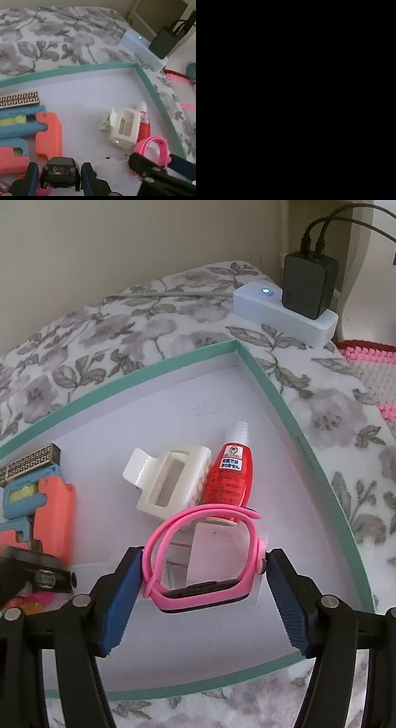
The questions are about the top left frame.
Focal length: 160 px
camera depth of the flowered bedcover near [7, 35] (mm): 270
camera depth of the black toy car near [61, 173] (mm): 110
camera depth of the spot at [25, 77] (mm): 197
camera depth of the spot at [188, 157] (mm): 259
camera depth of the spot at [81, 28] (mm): 348
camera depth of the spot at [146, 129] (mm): 224
